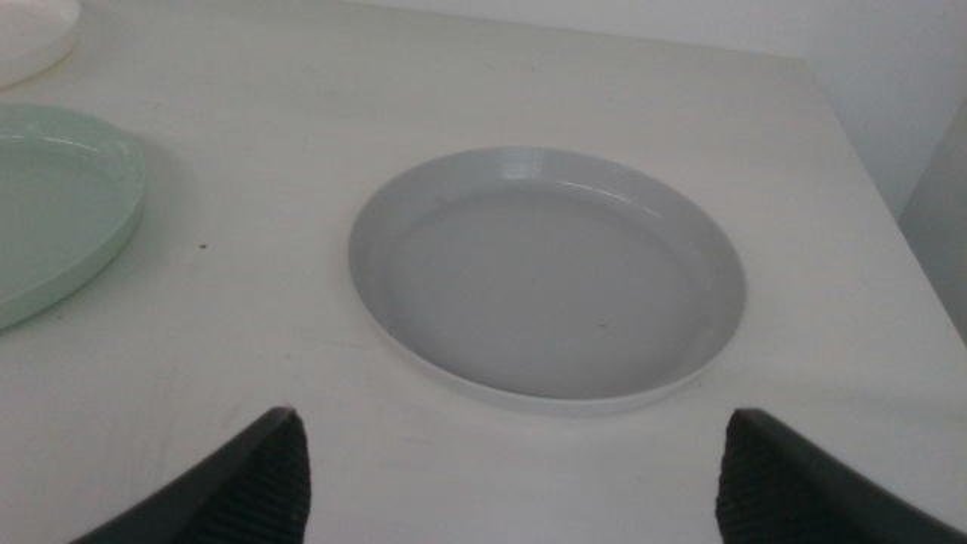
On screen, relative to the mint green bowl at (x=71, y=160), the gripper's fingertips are lower.
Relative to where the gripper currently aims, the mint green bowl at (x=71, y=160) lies 23.0cm left and 0.2cm up.
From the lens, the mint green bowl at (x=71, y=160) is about 37.3cm away.
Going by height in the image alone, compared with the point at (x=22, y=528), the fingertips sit higher.
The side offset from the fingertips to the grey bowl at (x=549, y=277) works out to 2.6cm right.
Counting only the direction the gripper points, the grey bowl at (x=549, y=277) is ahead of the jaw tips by 20.8cm.
